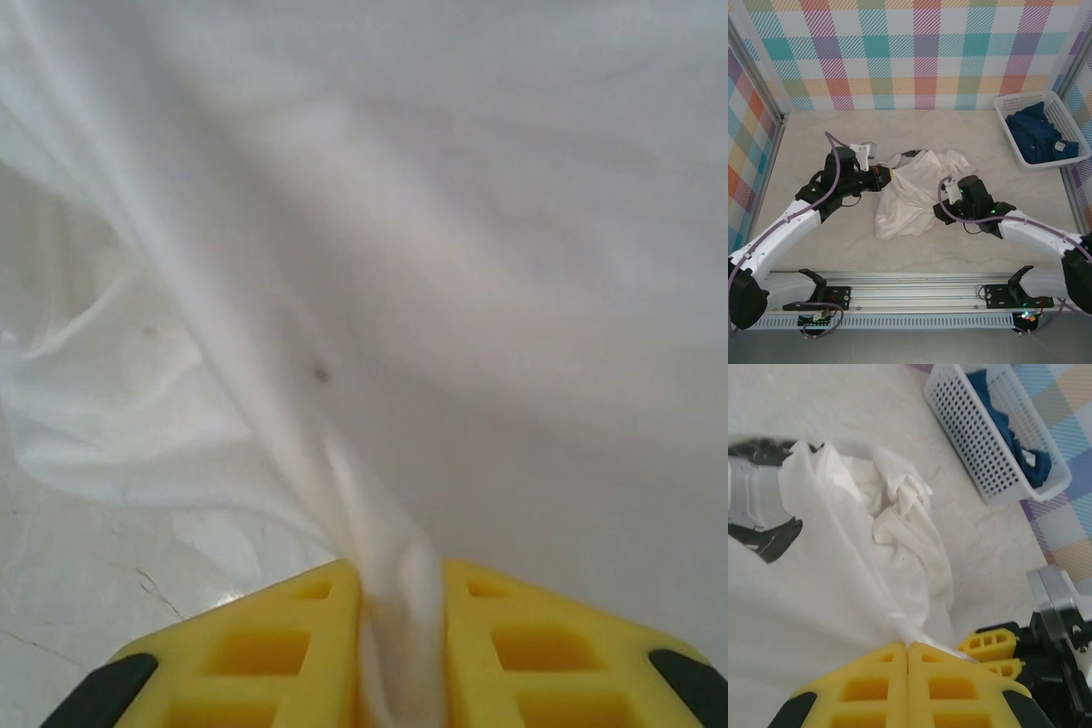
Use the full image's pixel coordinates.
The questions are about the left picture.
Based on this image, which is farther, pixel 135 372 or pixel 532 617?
pixel 135 372

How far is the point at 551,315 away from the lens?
0.540 feet

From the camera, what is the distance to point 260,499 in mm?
197

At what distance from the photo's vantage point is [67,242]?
0.29 m

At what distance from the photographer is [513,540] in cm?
15.9

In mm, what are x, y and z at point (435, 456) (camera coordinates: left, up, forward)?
(-21, -27, 173)

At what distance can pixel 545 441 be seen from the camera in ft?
0.53

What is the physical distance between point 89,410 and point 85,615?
0.266 ft

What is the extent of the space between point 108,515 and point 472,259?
17.7 centimetres

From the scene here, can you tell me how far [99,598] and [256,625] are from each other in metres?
0.19

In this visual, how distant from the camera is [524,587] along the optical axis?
0.08m

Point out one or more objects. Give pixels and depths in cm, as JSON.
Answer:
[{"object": "t-shirt", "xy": [547, 243], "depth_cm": 16.8}]

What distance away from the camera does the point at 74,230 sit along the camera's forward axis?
0.28m

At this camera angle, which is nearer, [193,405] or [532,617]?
[532,617]

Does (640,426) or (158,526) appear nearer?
(640,426)

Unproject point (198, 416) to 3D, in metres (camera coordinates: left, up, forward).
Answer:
(0.060, -0.019, 0.217)

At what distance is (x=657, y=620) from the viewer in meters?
0.15

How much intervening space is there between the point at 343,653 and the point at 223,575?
16.2cm
